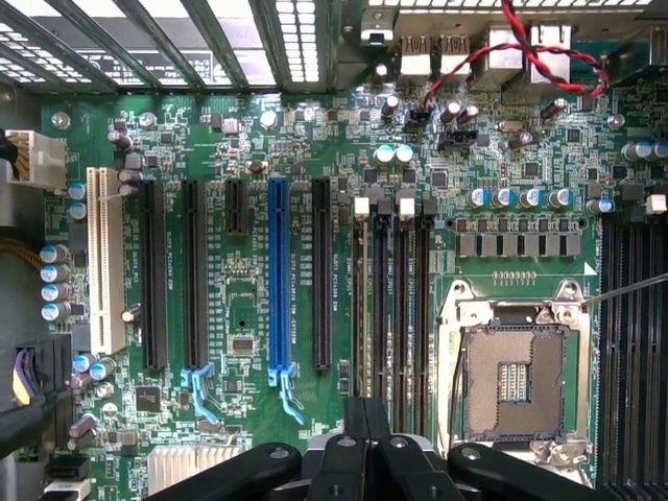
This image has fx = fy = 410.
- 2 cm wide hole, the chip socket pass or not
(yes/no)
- no
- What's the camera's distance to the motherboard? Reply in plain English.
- The depth is 20.2 cm.
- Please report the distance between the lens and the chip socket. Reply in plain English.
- Somewhere near 20.4 cm.
